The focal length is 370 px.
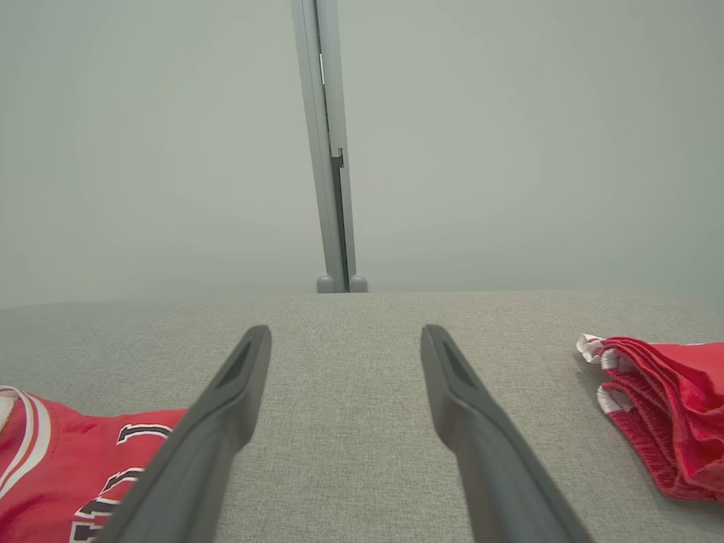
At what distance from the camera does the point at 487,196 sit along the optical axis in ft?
2.400

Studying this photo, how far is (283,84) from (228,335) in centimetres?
49.4

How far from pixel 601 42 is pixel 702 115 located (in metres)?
0.212

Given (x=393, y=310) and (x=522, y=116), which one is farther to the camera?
(x=522, y=116)

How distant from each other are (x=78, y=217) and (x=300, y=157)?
21.71 inches

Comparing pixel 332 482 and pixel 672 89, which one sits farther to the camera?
pixel 672 89

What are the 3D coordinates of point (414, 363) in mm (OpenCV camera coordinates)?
(48, 87, 347)

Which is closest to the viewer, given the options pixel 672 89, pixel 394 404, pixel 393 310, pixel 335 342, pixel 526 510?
pixel 526 510

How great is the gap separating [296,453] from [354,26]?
25.87 inches

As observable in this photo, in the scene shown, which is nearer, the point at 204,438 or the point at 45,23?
the point at 204,438

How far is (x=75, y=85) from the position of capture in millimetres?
703

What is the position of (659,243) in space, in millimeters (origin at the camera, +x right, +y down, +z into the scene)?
(566, -52, 736)

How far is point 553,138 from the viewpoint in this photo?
0.680 m

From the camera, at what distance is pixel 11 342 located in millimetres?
438

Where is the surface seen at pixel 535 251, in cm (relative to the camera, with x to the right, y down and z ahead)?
(34.3, -3.9, 76.7)

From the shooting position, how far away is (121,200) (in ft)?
2.616

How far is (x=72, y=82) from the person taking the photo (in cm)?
70.1

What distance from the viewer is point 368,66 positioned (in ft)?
2.166

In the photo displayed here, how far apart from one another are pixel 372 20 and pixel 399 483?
2.214 feet

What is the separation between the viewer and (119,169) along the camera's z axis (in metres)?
0.769

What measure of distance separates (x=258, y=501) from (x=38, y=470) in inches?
5.69

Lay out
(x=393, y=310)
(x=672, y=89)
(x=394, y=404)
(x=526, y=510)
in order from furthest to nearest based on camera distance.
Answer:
(x=672, y=89)
(x=393, y=310)
(x=394, y=404)
(x=526, y=510)

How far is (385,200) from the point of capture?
0.754m
